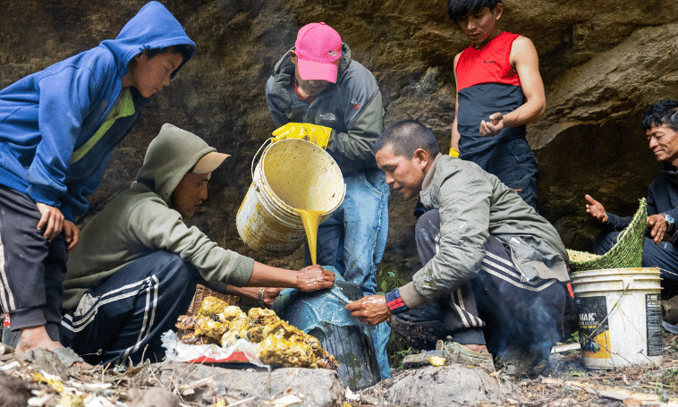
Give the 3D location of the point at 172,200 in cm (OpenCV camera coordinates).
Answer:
(-83, -1, 299)

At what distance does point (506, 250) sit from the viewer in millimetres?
2747

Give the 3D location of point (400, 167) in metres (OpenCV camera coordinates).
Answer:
(0.31, -0.18, 2.99)

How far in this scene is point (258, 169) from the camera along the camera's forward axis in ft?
9.00

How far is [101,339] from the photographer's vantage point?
2628 mm

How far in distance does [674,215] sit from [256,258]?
9.25 feet

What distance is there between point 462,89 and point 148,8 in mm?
1752

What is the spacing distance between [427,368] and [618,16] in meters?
2.66

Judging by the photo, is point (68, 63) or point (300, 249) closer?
point (68, 63)

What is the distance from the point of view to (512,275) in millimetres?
2699

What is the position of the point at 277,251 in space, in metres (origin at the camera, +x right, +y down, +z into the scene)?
(-0.32, 0.25, 3.13)

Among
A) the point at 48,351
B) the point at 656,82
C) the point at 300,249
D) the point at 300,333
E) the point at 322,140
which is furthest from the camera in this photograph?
the point at 300,249

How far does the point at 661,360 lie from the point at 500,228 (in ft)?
3.11

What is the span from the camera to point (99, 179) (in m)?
2.84

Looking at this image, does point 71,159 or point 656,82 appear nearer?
point 71,159

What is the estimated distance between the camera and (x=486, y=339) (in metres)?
2.90

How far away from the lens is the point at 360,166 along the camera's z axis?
335cm

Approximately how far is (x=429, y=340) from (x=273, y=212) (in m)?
1.00

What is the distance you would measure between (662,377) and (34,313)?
2429mm

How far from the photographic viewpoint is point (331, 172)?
10.0 feet

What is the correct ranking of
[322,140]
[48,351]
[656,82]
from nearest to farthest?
[48,351] → [322,140] → [656,82]

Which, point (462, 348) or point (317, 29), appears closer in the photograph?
point (462, 348)

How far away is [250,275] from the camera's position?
2630 millimetres
